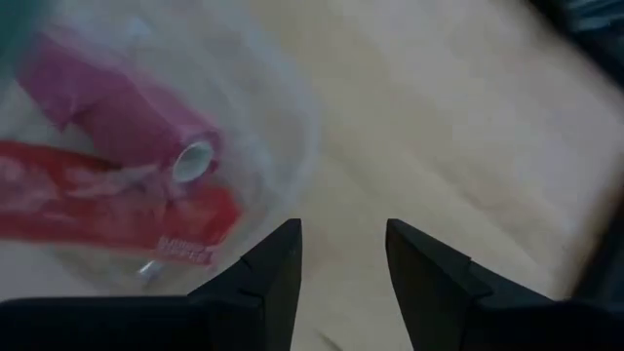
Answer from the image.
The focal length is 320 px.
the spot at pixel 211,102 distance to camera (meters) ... 0.197
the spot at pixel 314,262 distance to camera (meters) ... 0.190
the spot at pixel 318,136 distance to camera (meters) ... 0.205
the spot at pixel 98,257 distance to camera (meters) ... 0.171
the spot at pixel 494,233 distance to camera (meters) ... 0.214
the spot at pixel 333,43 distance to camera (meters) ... 0.219
